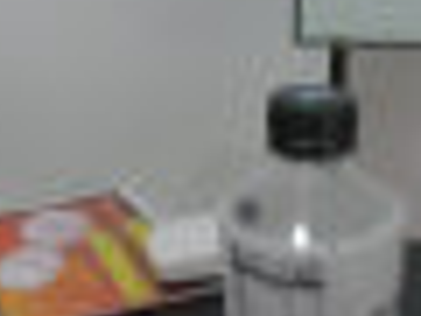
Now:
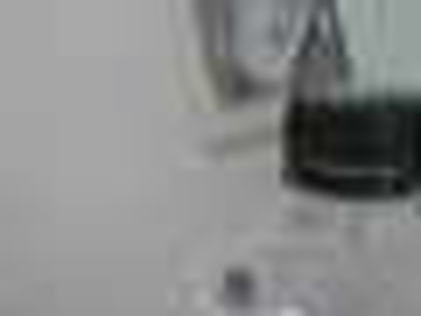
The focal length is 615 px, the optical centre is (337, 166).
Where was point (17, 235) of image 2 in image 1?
out of view
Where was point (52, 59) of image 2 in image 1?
out of view
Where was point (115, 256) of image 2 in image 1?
[19, 56]
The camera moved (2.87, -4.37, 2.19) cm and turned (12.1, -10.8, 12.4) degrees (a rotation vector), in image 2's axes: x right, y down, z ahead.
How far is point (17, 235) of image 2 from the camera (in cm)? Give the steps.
Match in image 1: out of view, so can't triangulate
Depth ≈ 133.7 cm
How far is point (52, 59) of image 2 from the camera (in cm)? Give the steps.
Match in image 1: out of view, so can't triangulate
Depth ≈ 124.2 cm
